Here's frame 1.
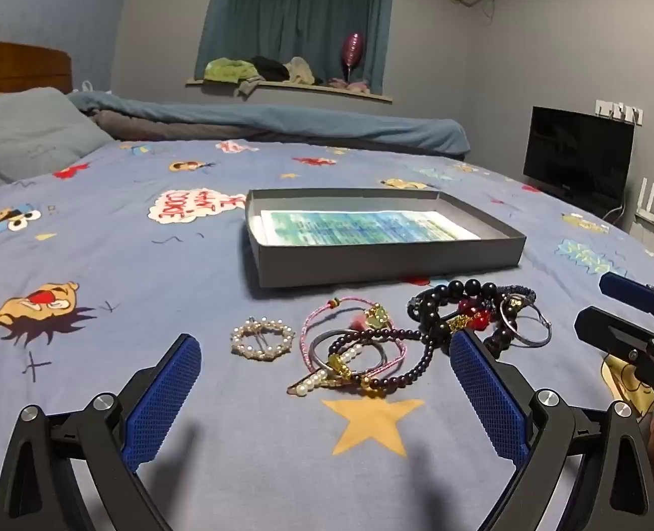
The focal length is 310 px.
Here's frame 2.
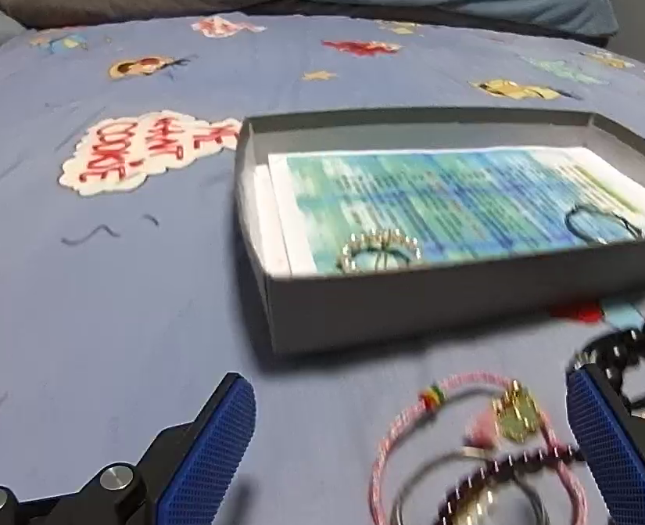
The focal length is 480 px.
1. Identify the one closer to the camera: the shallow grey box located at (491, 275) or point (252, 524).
That would be point (252, 524).
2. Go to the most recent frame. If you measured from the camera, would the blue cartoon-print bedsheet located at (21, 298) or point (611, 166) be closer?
Going with the blue cartoon-print bedsheet located at (21, 298).
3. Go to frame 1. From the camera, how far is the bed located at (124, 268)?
Its depth is about 0.238 meters.
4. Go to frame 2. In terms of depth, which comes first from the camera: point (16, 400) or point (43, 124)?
It's point (16, 400).
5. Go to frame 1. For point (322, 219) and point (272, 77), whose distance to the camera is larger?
Point (272, 77) is more distant.
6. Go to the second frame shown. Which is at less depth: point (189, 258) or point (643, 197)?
Point (189, 258), it seems.
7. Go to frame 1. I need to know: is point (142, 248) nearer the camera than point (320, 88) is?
yes
